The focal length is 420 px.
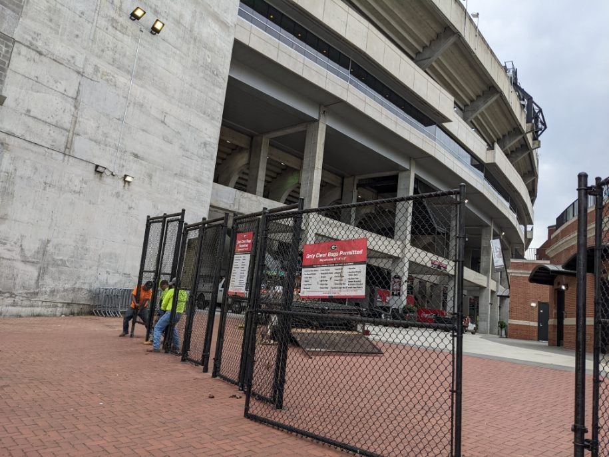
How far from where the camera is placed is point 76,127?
47.5 feet

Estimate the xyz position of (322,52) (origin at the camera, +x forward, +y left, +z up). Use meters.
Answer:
(25.28, -1.07, 10.53)

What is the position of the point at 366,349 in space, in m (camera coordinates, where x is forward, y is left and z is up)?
(11.17, -1.64, -3.19)

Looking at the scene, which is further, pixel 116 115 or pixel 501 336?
pixel 501 336

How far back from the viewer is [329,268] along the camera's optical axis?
14.2ft

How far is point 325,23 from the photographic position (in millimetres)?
23875

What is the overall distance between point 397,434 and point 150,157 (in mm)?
15146

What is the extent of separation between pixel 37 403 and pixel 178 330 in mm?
5980

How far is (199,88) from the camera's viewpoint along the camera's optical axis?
19.0 m

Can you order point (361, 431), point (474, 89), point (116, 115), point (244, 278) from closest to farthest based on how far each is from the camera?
point (361, 431) → point (244, 278) → point (116, 115) → point (474, 89)

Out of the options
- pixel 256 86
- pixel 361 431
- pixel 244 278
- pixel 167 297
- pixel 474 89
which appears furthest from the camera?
pixel 474 89

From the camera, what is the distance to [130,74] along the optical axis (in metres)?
16.2

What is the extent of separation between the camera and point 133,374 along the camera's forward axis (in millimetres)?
6617

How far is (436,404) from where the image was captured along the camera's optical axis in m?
6.70

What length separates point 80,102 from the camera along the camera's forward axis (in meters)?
14.6

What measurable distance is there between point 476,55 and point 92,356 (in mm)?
35584

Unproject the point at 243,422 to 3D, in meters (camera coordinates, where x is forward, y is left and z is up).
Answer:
(4.75, 0.69, -2.17)

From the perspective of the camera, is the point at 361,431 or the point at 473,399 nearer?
the point at 361,431

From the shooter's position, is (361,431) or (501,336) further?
(501,336)

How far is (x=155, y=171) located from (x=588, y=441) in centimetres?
1675

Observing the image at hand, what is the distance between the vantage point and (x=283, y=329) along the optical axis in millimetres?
5137

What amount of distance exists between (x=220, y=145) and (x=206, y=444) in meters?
29.4

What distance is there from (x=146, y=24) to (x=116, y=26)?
1.43m
